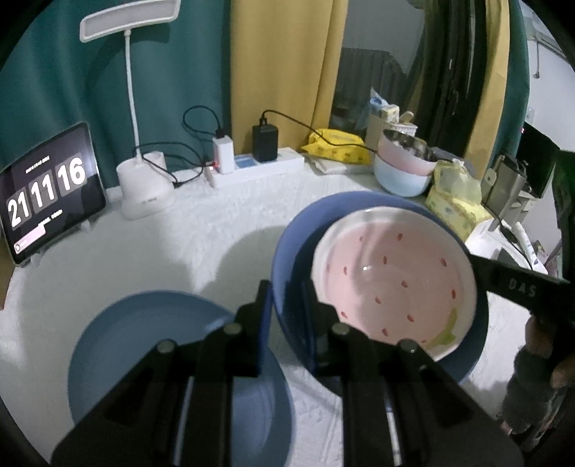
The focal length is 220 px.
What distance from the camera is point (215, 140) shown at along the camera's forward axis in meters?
0.335

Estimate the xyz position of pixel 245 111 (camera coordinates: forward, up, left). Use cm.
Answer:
(36.2, 22.4, 7.4)

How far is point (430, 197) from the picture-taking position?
0.344 metres

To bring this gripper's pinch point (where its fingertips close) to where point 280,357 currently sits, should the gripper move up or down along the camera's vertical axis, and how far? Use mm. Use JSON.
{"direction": "down", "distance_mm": 76}

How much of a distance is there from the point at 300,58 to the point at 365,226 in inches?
13.57

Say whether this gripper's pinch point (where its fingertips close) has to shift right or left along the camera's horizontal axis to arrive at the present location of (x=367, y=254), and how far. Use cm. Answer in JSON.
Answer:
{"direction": "right", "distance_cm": 6.7}

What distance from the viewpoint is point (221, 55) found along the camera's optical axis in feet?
0.965

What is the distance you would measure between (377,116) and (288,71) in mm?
231

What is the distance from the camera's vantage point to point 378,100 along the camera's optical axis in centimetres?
42.3

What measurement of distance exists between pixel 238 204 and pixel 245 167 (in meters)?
0.086

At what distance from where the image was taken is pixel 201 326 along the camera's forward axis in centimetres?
16.5

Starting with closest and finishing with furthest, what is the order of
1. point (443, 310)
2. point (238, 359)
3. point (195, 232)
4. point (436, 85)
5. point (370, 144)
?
point (238, 359), point (443, 310), point (195, 232), point (370, 144), point (436, 85)

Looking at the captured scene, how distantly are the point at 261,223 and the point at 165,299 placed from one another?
0.174 m

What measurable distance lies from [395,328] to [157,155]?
40.7cm

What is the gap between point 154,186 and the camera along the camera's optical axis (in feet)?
1.055

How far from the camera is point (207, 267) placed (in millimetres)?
242

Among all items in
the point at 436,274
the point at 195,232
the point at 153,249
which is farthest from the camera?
the point at 195,232

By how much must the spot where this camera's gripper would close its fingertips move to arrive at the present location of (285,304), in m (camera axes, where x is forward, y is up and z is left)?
(-0.019, -0.003, 0.000)

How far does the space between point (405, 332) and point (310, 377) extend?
0.087 m

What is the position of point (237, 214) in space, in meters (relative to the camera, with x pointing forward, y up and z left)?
(0.317, 0.025, 0.071)

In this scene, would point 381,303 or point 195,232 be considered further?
point 195,232

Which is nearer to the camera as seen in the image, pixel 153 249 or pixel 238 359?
pixel 238 359

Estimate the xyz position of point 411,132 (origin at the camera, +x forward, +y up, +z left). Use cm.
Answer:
(42.3, 23.5, -29.7)

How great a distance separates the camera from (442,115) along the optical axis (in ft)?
2.435

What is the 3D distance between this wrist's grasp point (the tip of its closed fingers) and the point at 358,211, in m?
0.081

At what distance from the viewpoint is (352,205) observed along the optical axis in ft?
0.580
